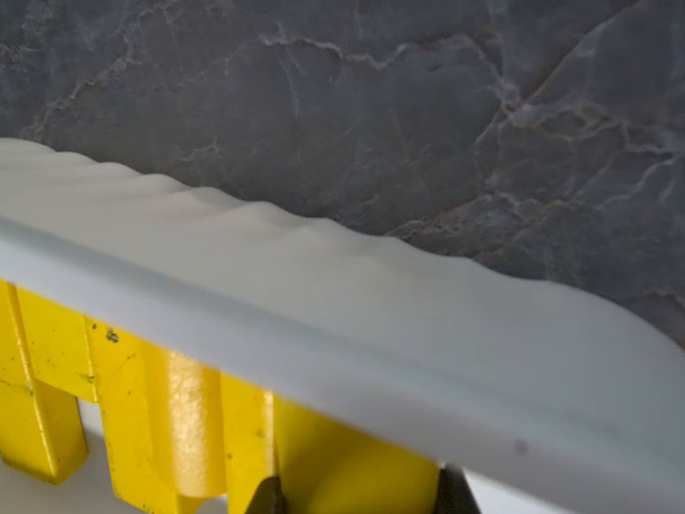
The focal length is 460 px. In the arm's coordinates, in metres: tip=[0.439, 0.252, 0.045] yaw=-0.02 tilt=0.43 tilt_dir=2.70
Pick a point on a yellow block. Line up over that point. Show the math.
Yellow block: at (357, 484)
Spot straight below the gripper: (351, 513)
Error right in the picture ~ 0.003 m
Error up in the picture ~ 0.013 m
Picture right, in the arm's axes = (cos(yaw), sin(yaw)) = (cos(-0.02), sin(-0.02)) = (1.000, -0.020)
Picture up, in the arm's axes = (-sin(yaw), cos(yaw)) = (0.020, 1.000)
Move = error right * picture right + error up * picture up = 0.003 * (1.000, -0.020) + 0.013 * (0.020, 1.000) = (0.003, 0.013) m
Goal = tip + move = (0.439, 0.252) + (0.003, 0.013) = (0.442, 0.265) m
Length of the move = sqrt(0.003**2 + 0.013**2) = 0.013 m
Lined up already (within 0.02 m)? 0.013 < 0.02, so yes
